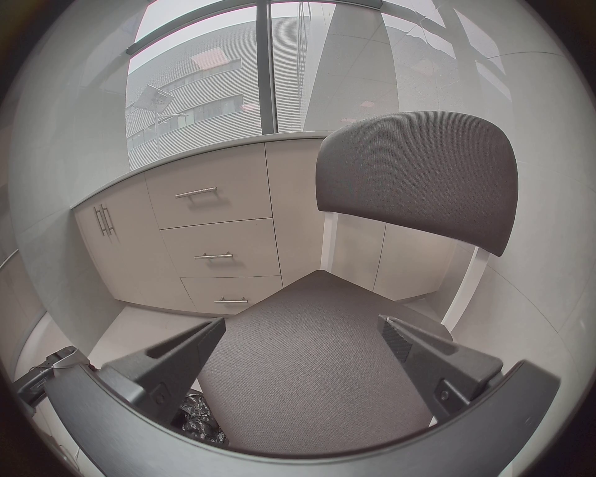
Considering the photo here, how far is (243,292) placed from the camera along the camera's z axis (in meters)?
0.624

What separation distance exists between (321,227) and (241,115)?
78.7 centimetres

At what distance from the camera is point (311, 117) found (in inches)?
29.02

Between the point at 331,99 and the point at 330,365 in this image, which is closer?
the point at 330,365

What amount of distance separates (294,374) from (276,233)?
0.396 m

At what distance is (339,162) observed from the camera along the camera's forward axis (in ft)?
1.013

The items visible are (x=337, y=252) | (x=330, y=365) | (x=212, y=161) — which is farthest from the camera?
(x=337, y=252)

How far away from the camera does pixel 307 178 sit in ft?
1.448

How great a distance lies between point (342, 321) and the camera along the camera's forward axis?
0.269 metres

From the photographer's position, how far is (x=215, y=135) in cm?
76.9

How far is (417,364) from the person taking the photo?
4.8 centimetres

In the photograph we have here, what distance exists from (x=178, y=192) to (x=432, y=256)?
39.62 inches

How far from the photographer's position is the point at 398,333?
65 mm

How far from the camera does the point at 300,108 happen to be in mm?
719

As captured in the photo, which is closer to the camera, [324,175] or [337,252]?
[324,175]

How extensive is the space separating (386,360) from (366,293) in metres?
0.157

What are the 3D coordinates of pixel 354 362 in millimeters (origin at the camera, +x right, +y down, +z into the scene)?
(83, 182, 194)

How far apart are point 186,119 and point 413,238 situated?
4.434ft

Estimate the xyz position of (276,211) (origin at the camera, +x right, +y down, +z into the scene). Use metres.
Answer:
(-0.066, -0.084, 0.483)

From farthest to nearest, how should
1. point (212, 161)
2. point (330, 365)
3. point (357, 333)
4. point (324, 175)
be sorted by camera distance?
point (212, 161) > point (324, 175) > point (357, 333) > point (330, 365)

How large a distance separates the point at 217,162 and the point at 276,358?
1.627 ft

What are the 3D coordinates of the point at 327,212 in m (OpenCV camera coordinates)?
(0.074, -0.066, 0.400)
